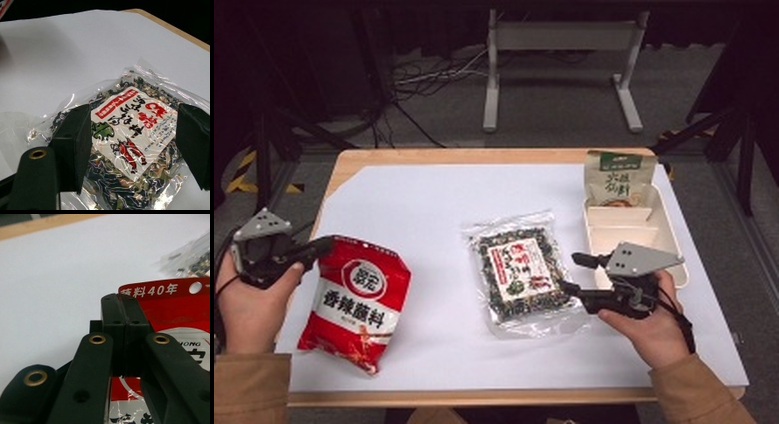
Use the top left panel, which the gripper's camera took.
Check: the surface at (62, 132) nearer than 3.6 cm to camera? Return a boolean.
false
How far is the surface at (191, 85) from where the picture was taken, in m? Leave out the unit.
0.326
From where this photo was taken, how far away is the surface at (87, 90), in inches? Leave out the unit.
11.9
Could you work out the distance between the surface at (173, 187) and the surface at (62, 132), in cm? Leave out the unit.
16.1
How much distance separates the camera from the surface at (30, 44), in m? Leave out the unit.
0.396
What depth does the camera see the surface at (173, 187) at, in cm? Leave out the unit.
18.9
